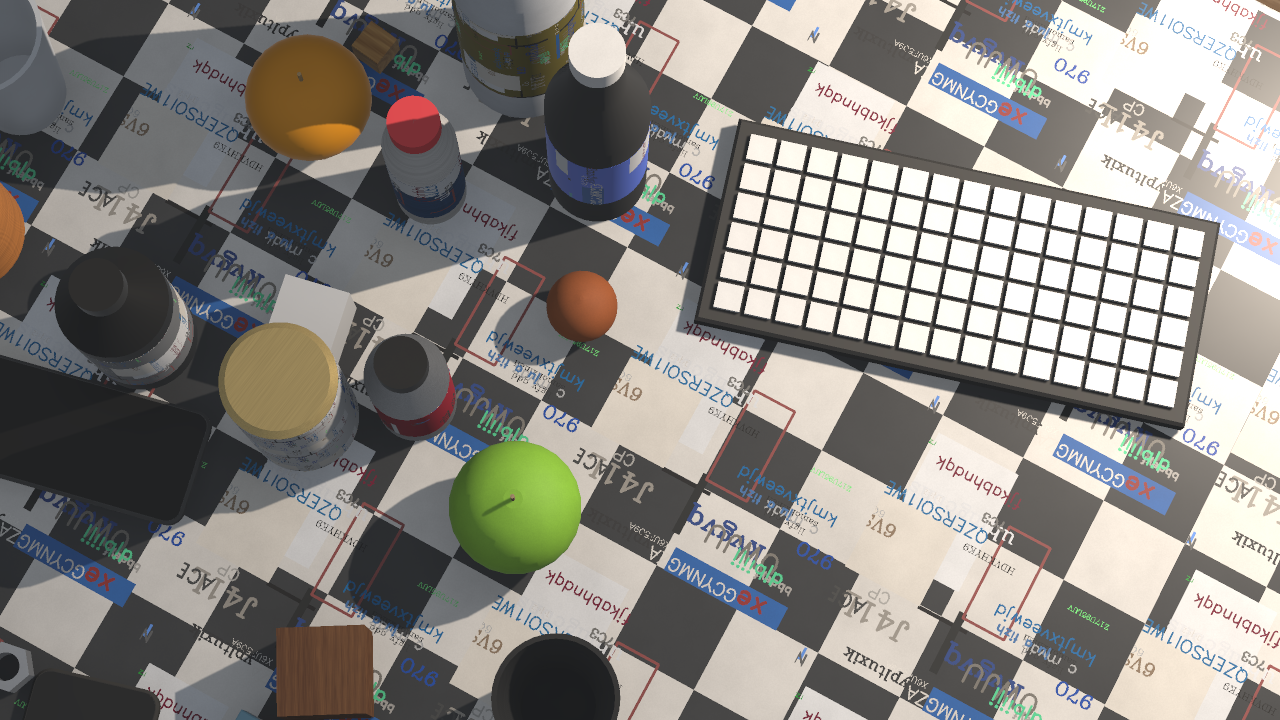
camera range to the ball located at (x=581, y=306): 1.37 metres
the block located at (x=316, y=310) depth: 1.37 metres
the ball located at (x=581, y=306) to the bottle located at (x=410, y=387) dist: 0.14 metres
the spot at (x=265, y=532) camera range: 1.38 metres
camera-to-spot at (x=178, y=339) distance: 1.35 metres
